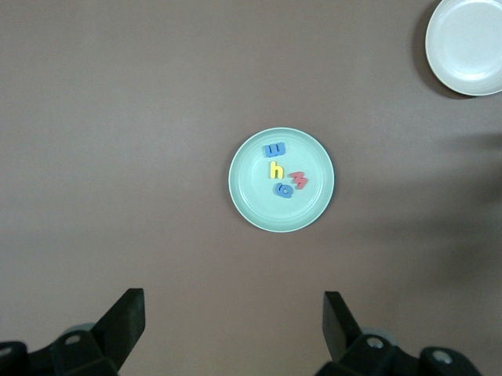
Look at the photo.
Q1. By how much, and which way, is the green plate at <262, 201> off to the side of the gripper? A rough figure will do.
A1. 3 cm to the right

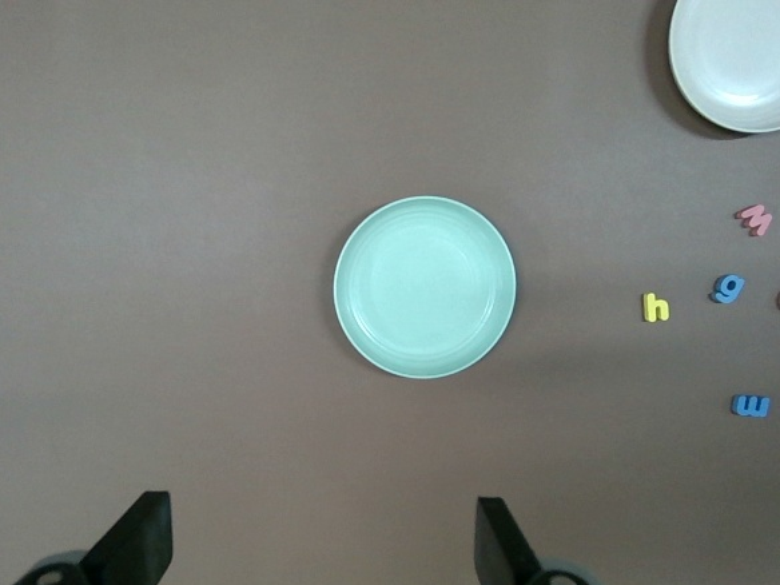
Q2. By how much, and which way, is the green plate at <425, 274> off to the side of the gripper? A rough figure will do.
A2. 9 cm to the right

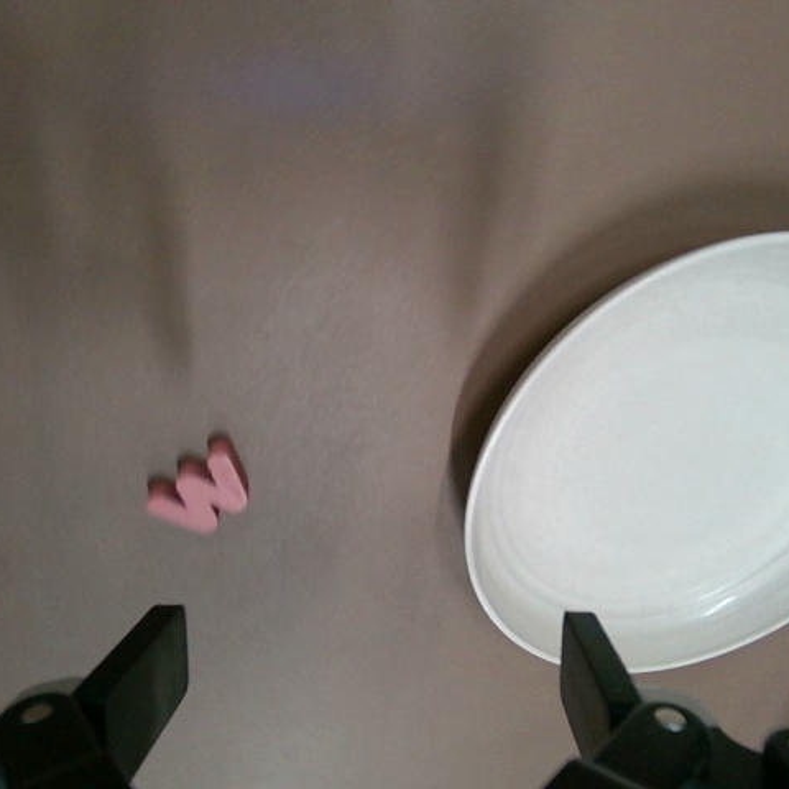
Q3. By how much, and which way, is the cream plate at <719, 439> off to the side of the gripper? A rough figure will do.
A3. 13 cm to the right

